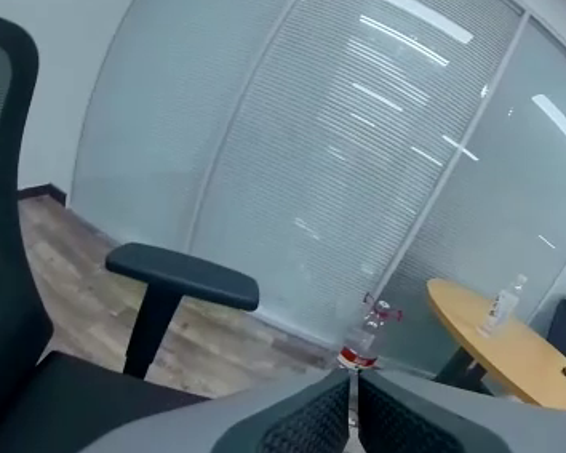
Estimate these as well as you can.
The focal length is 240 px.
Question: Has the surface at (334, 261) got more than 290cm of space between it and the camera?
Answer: no

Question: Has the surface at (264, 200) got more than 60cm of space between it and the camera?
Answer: yes

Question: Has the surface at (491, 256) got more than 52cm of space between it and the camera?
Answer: yes

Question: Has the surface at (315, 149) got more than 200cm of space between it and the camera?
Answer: no

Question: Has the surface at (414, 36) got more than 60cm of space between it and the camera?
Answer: yes

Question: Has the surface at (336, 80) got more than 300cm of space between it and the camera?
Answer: no

